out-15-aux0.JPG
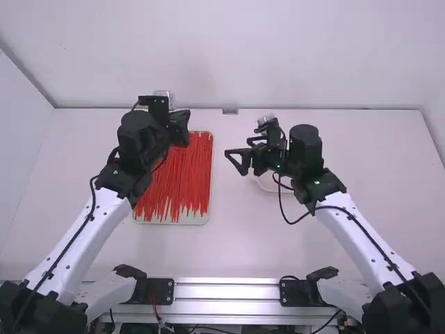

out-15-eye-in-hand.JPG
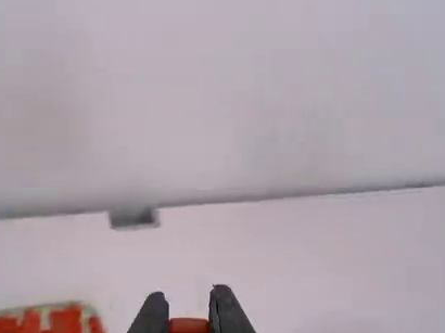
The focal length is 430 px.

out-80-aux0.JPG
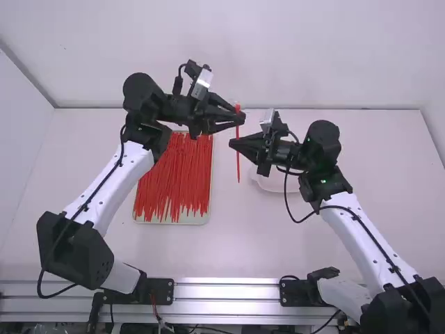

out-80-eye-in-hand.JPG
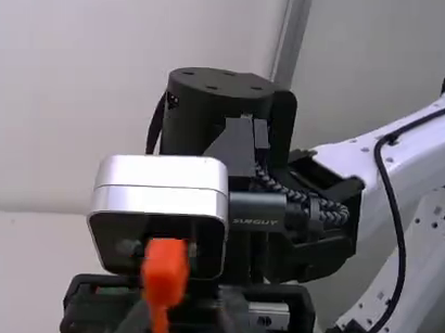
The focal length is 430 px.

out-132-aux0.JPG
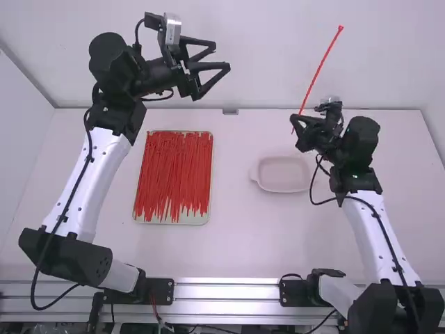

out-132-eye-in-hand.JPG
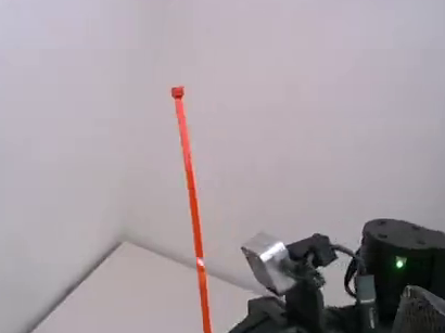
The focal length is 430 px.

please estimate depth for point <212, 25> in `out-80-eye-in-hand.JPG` Point <212, 25> in `out-80-eye-in-hand.JPG` sits about 842 mm away.
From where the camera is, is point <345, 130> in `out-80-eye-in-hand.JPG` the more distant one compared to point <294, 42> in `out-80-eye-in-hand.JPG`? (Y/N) Y
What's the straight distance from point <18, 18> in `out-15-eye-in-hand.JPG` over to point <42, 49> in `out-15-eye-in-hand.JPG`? Approximately 36 mm.
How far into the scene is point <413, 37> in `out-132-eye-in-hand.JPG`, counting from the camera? About 809 mm from the camera.
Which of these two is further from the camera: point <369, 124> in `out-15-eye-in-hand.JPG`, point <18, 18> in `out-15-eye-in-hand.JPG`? Point <369, 124> in `out-15-eye-in-hand.JPG` is the more distant one.
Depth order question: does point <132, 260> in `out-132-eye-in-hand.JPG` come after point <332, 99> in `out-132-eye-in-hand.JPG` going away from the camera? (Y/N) Y
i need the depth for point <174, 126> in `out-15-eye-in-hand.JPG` 506 mm, roughly.
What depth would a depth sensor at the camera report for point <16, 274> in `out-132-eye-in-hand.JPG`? The depth is 656 mm.
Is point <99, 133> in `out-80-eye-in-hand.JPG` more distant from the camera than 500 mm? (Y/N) Y
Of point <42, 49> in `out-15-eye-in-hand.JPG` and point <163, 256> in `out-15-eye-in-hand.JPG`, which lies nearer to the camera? Point <42, 49> in `out-15-eye-in-hand.JPG`, it seems.
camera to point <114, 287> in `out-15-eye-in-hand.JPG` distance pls About 472 mm.
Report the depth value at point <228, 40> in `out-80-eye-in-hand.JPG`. That's 865 mm.
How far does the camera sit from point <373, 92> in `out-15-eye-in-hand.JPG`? Close to 596 mm.
